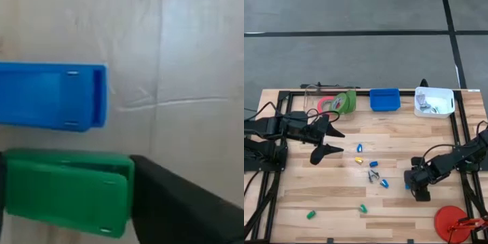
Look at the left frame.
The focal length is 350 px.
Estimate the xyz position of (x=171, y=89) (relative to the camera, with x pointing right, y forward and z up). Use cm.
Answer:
(1.4, 11.4, 1.0)

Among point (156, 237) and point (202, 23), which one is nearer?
point (156, 237)

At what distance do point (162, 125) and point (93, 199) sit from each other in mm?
35

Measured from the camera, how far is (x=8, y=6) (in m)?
0.101

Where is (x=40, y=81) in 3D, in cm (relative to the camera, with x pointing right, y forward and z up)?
(-2.1, 9.0, 1.1)

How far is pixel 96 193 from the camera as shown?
0.300 feet

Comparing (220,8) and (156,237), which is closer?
(156,237)

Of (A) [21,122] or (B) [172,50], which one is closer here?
(A) [21,122]

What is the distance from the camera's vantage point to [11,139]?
10.6 centimetres

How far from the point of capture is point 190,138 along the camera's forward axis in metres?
0.117

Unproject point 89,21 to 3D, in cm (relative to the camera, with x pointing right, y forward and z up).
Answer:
(-1.0, 10.7, 3.1)

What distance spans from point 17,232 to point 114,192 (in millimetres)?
41

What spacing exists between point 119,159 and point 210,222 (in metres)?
0.035

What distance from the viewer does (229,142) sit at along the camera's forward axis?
0.119 metres

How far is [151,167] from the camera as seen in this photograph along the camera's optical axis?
99 millimetres

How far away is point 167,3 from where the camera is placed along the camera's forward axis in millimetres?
111

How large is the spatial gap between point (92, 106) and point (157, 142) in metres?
0.030

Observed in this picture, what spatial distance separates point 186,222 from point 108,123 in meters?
0.044

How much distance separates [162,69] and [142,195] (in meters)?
0.040

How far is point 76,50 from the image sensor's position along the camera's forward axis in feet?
0.350

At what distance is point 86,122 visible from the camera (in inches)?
3.67
